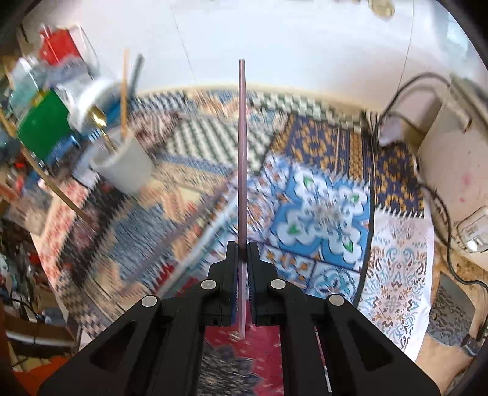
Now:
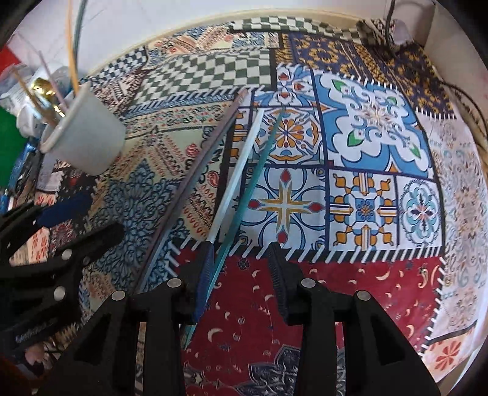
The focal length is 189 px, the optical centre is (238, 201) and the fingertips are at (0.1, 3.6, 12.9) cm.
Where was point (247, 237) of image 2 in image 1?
[203, 269]
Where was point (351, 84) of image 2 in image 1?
[318, 181]
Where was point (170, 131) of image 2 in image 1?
[182, 187]
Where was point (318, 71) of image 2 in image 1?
[297, 164]
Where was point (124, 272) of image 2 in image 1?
[130, 266]
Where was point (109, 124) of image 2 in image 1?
[143, 165]
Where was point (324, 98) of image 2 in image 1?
[289, 191]
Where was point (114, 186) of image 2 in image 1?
[137, 209]
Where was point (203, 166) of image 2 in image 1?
[194, 220]
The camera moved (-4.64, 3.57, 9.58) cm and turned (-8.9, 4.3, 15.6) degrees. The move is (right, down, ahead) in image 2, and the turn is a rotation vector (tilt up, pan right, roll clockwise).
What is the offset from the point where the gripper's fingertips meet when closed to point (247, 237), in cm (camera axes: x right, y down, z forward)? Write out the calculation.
Match in image 1: (203, 269)
Lens distortion: small
Without the rotation = (203, 269) rotated by (8.9, -4.3, -15.6) degrees = (205, 247)
Parallax in x = 205 − 247 = -42 px
Pixels from centre = 205 − 238 = -33 px
Depth = (focal length × move right − pixels from centre × move ahead) ÷ parallax = (189 × (-4.64) − (-33) × 9.58) ÷ (-42) = (-876.96 − (-316.14)) ÷ (-42) = -560.82 ÷ (-42) = 13.4 cm
Right of the camera = (x − centre x) × depth ÷ focal length = (247 − 238) × 13.4 ÷ 189 = 0.6 cm
Down from the camera = (y − centre y) × depth ÷ focal length = (237 − 201) × 13.4 ÷ 189 = 2.6 cm
Offset = (right, down, depth) − fingertips = (0.6, 2.6, 13.4) − (0.1, 3.6, 12.9) = (0.5, -1.0, 0.5) cm
Between the fingers? maybe
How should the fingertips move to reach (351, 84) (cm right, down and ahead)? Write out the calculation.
Match in image 1: (318, 181)
Lens distortion: too large to triangulate
Estimated depth ≈ 15.0 cm
Right of the camera ≈ 12.4 cm
Down from the camera ≈ -12.9 cm
Offset = (right, down, depth) − fingertips = (12.4, -12.9, 15.0) − (0.1, 3.6, 12.9) = (12.3, -16.5, 2.1) cm
Between the fingers? no
